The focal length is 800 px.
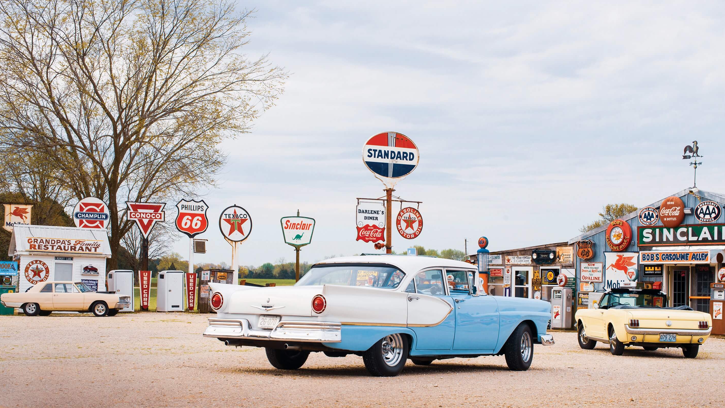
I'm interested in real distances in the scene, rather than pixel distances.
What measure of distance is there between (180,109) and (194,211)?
554 centimetres

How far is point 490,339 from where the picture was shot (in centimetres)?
1207

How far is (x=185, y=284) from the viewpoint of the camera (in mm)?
34224

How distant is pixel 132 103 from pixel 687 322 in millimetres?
27285

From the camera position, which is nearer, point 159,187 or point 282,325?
point 282,325

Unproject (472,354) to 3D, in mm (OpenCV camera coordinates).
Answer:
(1653, 2273, 12017)

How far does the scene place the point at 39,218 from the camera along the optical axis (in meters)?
54.3

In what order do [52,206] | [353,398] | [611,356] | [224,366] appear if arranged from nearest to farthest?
1. [353,398]
2. [224,366]
3. [611,356]
4. [52,206]

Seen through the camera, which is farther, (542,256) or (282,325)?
(542,256)

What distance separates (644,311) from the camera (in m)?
16.2

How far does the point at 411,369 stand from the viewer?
1216cm

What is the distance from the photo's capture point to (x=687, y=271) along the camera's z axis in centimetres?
2802

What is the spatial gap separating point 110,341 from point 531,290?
2331 cm

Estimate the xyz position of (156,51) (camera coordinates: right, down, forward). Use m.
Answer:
(-9.43, -6.99, 36.64)

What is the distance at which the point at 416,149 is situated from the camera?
23.8 m

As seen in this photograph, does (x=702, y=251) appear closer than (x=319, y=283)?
No

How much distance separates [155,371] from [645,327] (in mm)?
9855

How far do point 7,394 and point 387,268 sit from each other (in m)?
5.01

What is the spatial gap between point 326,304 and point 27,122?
96.6 feet

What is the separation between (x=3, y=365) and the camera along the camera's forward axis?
11.6 meters

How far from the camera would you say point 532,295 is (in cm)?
3600

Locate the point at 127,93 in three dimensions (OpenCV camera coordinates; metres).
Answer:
(-10.74, -5.04, 36.44)

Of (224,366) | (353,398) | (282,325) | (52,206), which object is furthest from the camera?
(52,206)
